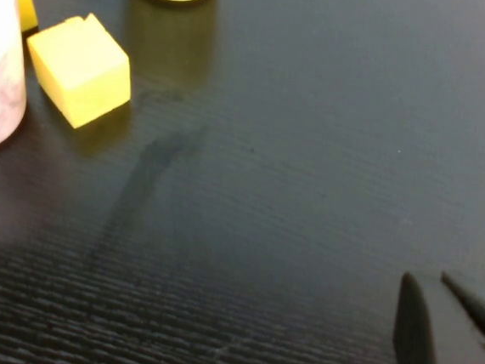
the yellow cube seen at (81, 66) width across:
4.9 cm.
